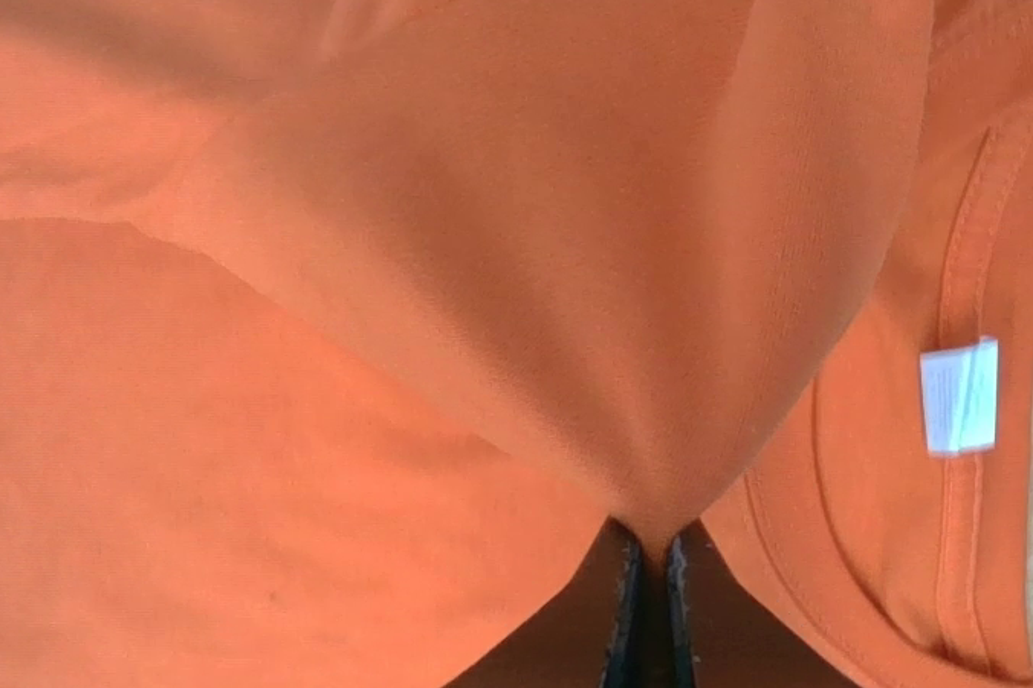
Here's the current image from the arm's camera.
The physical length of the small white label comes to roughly 30 mm.
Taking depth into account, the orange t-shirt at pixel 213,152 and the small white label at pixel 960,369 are 210 mm apart.
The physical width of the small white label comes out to 20 mm.
